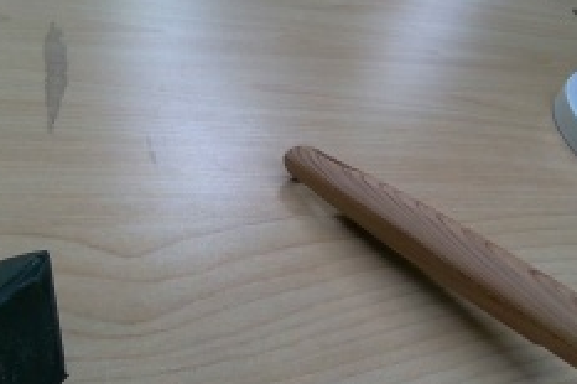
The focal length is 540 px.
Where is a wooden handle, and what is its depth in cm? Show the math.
Position in the image: (469, 266)
Endpoints: (427, 274), (458, 223)
Apparent size = sqrt((458 - 427)^2 + (274 - 223)^2) = 60 px
Actual size ≈ 1.8 cm
Depth = focal length * actual size / apparent size = 540 * 1.8 / 60 = 16.2 cm
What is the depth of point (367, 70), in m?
0.294
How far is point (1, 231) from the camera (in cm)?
15.6
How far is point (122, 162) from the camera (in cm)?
19.1
